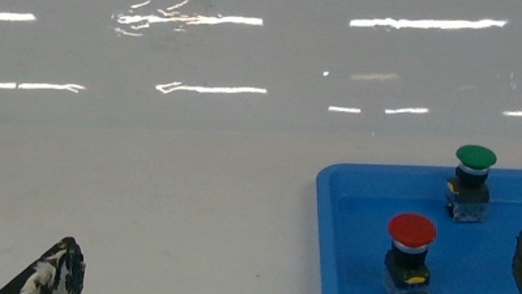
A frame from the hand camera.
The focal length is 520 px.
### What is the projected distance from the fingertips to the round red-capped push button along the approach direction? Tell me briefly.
About 252 mm, forward only.

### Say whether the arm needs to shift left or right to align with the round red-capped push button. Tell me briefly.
Right for the round red-capped push button.

